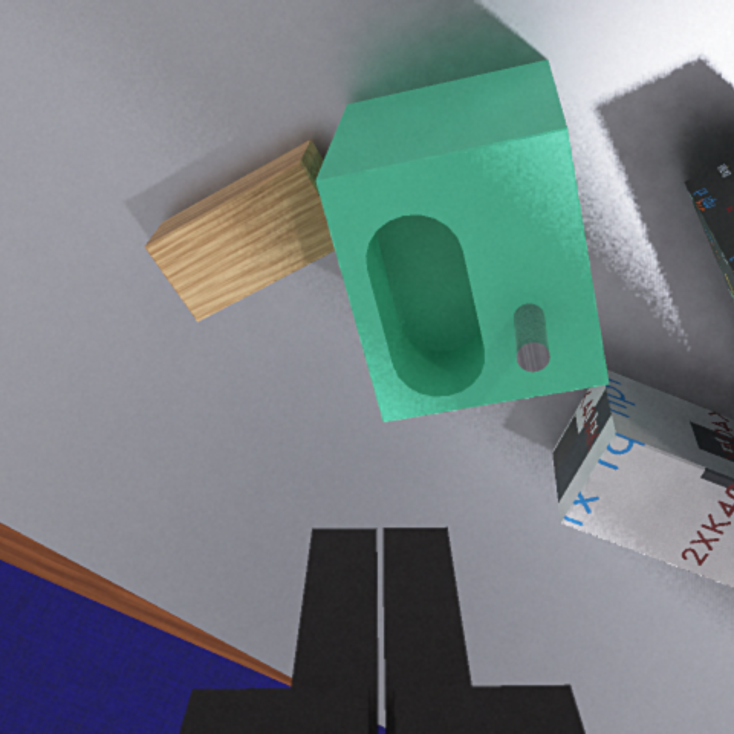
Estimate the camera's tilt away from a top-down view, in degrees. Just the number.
29
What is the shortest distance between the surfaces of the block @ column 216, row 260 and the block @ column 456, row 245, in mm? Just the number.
6
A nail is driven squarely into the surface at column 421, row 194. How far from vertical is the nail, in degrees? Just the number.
0
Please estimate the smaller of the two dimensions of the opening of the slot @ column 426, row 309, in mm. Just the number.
27
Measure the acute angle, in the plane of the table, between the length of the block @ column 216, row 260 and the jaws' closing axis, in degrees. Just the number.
30
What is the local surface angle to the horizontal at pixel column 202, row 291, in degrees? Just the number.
0
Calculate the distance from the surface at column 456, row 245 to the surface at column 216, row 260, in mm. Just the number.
85
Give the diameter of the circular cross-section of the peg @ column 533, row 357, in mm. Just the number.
9
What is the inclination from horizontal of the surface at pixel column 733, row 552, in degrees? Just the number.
0
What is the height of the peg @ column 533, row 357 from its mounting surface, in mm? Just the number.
24
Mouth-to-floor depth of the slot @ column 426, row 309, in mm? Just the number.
29
